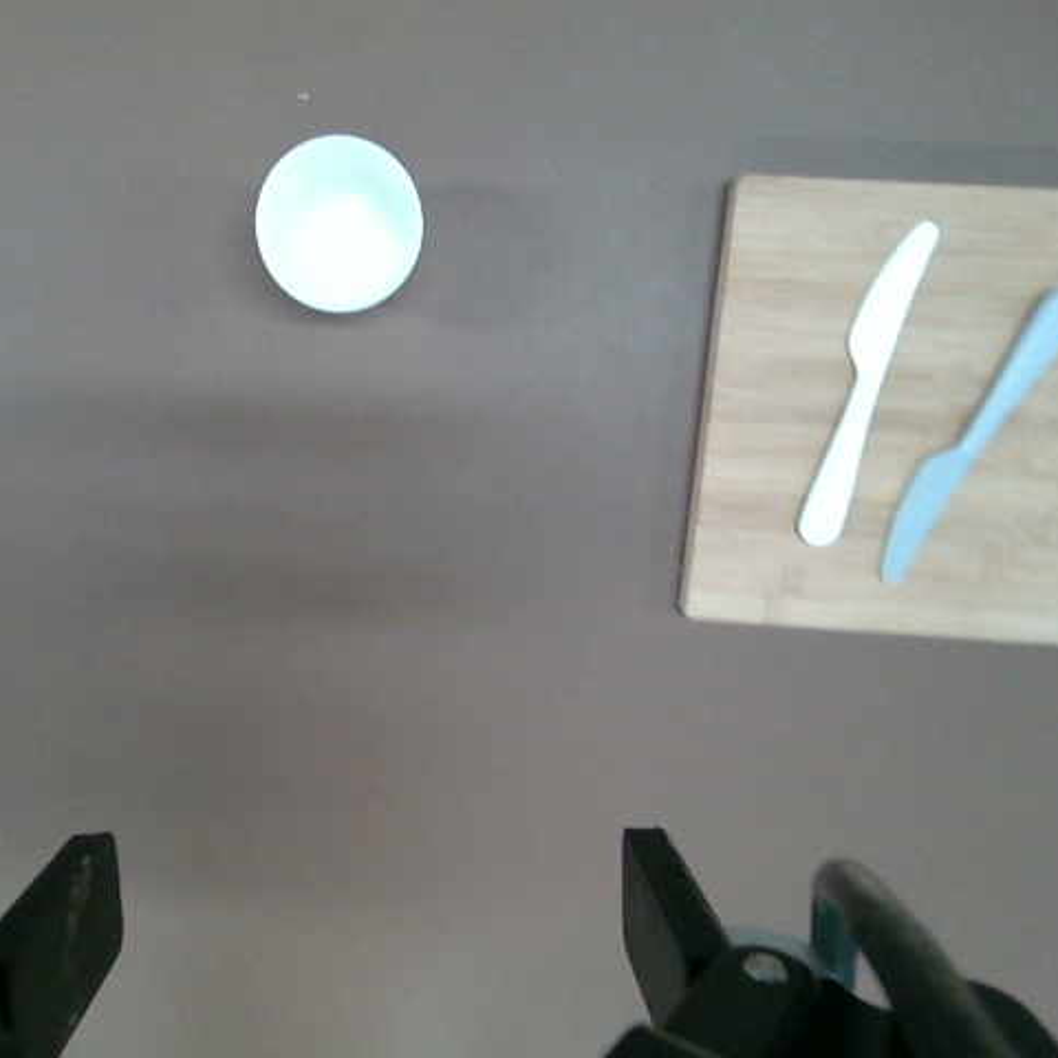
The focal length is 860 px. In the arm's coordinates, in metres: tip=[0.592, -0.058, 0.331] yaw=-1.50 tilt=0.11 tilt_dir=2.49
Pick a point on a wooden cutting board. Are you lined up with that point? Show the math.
Wooden cutting board: pixel (915, 422)
Going straight down, the gripper lands at: (443, 522)
Offset right in the image ≈ 0.254 m
Offset up in the image ≈ 0.057 m
Image right, in the arm's axes = (cos(yaw), sin(yaw)) = (cos(-1.50), sin(-1.50)) = (0.071, -0.997)
Image up, in the arm's axes = (-sin(yaw), cos(yaw)) = (0.997, 0.071)
Move = offset right × image right + offset up × image up = 0.254 × (0.071, -0.997) + 0.057 × (0.997, 0.071) = (0.075, -0.249) m
New position = tip + move = (0.592, -0.058) + (0.075, -0.249) = (0.667, -0.307) m
Distance to move = √(0.075² + (-0.249)²) = 0.260 m
Lined up (within 0.02 m)? 0.260 ≥ 0.02, so no
